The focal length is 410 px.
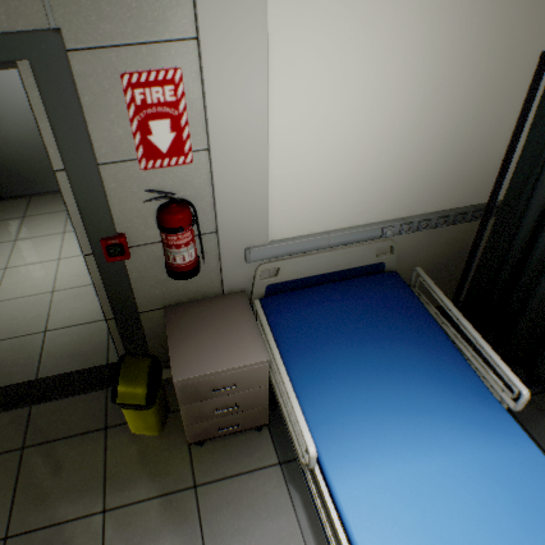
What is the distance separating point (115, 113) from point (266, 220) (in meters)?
0.96

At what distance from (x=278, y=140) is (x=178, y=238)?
0.71 meters

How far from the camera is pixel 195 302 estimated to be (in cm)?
247

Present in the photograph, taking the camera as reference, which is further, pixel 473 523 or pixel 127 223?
pixel 127 223

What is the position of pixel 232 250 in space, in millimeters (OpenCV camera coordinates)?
(-243, -135, 2368)

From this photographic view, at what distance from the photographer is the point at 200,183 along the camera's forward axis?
207cm

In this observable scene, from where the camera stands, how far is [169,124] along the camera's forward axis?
1.84 meters

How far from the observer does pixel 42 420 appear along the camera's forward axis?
2.62 meters

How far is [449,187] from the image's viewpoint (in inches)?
102

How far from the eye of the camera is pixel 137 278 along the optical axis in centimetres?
231

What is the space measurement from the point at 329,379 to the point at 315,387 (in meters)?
0.09

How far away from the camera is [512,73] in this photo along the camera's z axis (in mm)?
2231

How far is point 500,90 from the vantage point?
2274mm

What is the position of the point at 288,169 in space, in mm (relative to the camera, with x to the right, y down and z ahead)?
(77, -554, 2175)

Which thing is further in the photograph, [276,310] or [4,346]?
[4,346]

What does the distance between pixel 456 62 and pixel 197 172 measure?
1.41 meters

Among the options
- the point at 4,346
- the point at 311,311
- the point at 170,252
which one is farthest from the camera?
the point at 4,346

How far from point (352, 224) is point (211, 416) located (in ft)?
4.61

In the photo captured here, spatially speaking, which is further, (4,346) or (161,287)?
(4,346)

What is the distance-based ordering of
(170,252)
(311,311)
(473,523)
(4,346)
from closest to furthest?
(473,523) < (170,252) < (311,311) < (4,346)

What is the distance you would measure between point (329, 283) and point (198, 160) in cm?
120

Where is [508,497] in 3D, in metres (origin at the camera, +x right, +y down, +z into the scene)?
(0.95, 0.91, 1.79)

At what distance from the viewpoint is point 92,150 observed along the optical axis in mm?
1784
